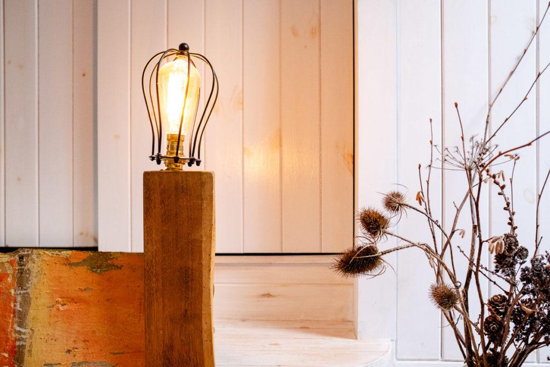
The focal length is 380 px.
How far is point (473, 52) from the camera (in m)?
0.625
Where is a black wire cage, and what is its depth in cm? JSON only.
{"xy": [176, 105], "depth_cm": 49.3}
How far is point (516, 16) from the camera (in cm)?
62.2
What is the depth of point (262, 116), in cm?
70.2
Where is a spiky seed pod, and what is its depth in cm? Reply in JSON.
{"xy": [359, 261], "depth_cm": 47.4}
